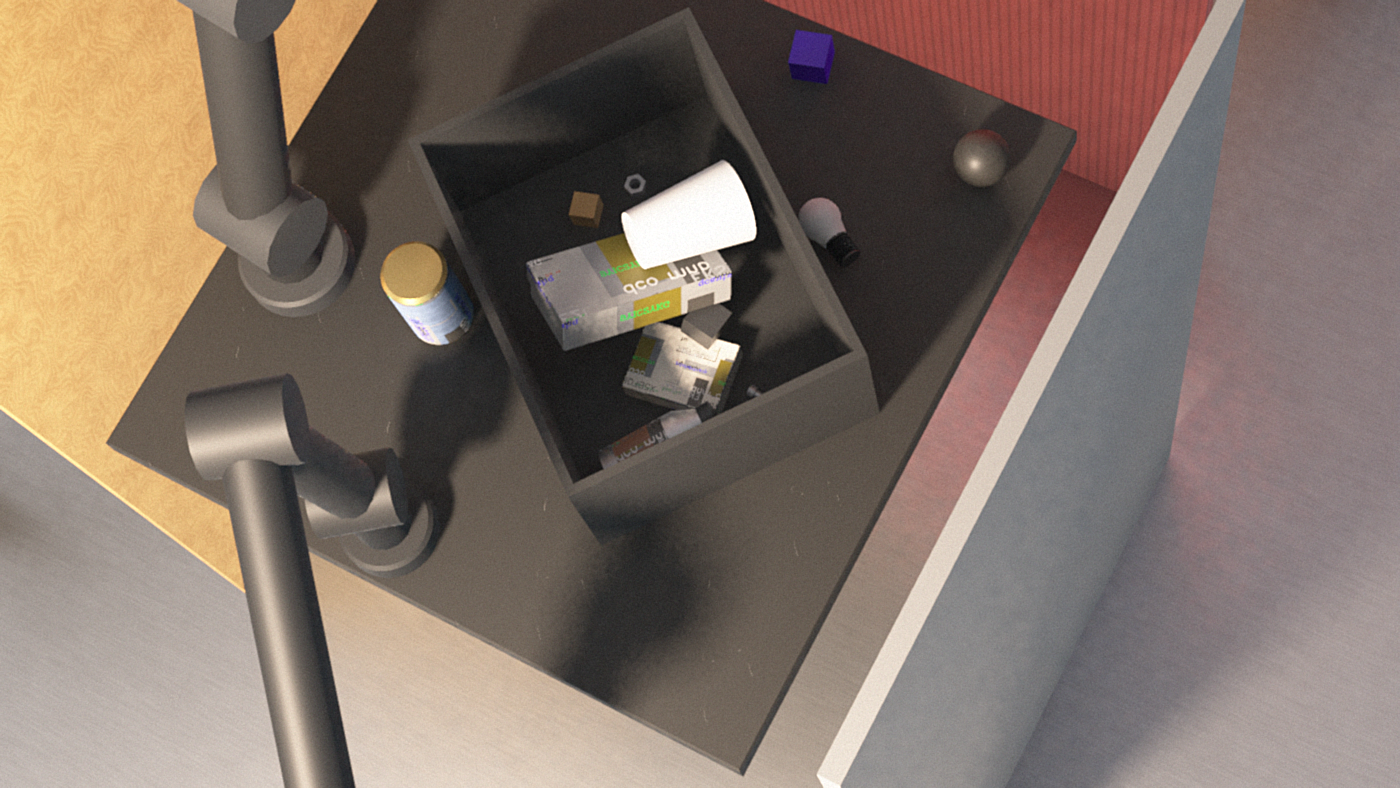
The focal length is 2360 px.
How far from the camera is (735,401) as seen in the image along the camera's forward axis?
2.321 metres

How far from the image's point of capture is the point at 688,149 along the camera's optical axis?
241.6 cm

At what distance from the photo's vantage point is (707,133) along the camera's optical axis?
2.419 m

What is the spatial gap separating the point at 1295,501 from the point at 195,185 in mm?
1501

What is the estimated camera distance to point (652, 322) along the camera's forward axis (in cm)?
226.4

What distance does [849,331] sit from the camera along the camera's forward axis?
2150 mm

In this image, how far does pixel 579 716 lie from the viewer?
3201 millimetres

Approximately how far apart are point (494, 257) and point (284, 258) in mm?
224

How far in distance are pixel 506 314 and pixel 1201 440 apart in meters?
1.211

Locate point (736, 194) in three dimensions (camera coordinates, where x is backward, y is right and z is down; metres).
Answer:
(-2.232, 0.034, -0.189)

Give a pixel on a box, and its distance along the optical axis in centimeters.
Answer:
[681,369], 231.0 centimeters

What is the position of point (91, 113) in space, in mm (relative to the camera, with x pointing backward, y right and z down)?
(-2416, -623, -287)

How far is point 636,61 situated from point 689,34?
5.9 centimetres

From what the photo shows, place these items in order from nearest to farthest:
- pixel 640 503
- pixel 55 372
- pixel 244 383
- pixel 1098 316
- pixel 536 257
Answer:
pixel 244 383 < pixel 1098 316 < pixel 640 503 < pixel 536 257 < pixel 55 372

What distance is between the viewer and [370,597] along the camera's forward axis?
3296mm

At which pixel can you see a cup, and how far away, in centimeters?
(691, 218), 222.7 centimeters

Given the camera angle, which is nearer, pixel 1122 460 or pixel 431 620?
pixel 1122 460

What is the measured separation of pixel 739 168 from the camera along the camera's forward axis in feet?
7.878

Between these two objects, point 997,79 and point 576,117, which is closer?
point 576,117
